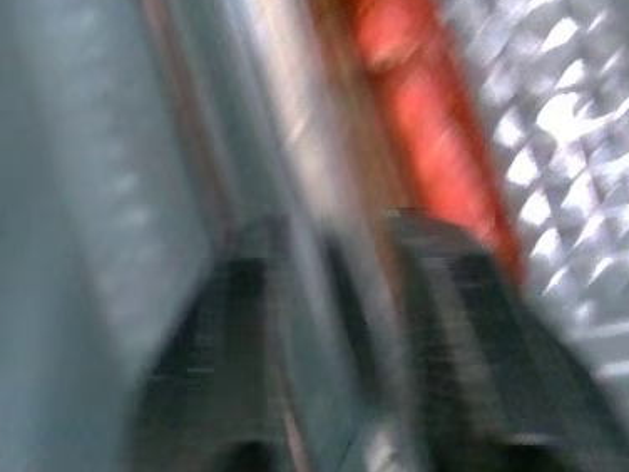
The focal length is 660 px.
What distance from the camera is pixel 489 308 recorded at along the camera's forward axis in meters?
0.070

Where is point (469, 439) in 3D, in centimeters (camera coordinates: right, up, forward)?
(1.5, -2.0, 6.8)

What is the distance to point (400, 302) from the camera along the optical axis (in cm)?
8.0

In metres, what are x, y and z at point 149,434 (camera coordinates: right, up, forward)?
(-0.016, -0.019, 0.063)

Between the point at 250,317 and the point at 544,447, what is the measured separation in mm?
30

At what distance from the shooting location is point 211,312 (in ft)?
0.233

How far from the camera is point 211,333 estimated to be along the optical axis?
69 mm

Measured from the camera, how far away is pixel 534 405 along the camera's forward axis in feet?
0.209

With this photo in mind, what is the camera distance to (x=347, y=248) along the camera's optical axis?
0.089 metres

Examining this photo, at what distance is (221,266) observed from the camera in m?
0.072

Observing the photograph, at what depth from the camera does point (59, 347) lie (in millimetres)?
133

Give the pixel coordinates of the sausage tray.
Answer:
(534, 94)
